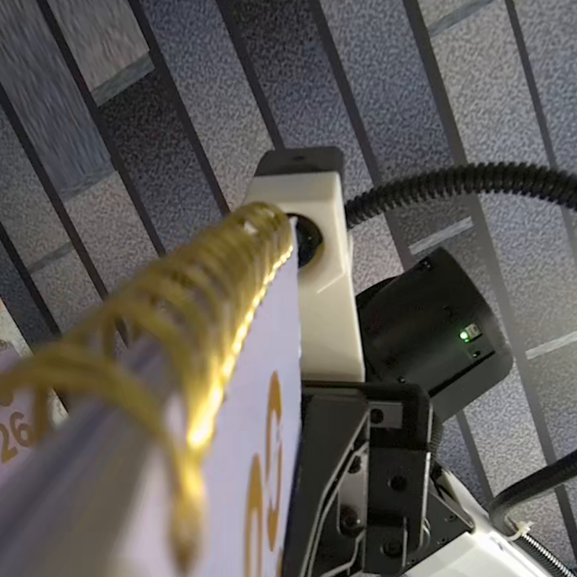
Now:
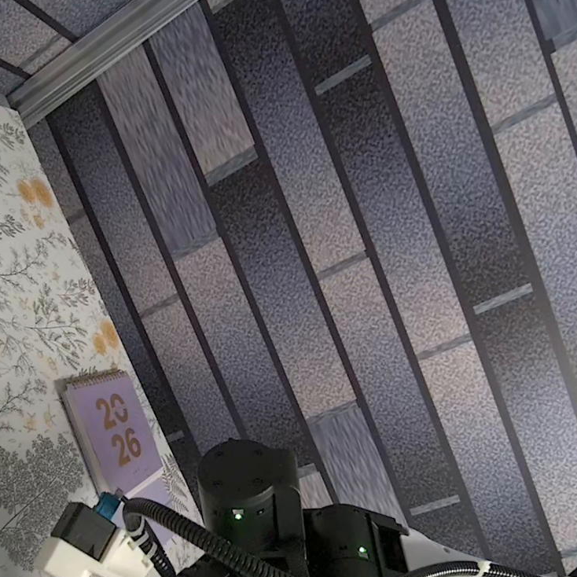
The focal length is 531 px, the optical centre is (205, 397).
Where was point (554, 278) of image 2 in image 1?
[496, 210]
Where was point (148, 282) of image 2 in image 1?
[35, 229]
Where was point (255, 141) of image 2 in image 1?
[150, 46]
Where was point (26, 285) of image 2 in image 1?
out of view
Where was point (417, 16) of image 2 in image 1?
out of view
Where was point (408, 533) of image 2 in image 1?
moved
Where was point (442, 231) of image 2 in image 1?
[373, 157]
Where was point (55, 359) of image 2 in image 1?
out of view
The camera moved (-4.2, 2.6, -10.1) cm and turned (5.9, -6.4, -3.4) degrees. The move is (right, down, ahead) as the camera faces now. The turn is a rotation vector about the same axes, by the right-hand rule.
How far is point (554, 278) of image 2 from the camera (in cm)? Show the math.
Match in image 1: (496, 210)
Lens distortion: small, but non-square pixels can throw off triangulation
Estimated depth: about 67.2 cm
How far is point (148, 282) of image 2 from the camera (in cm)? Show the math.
Match in image 1: (35, 229)
Lens distortion: small, but non-square pixels can throw off triangulation
Estimated depth: about 81.7 cm
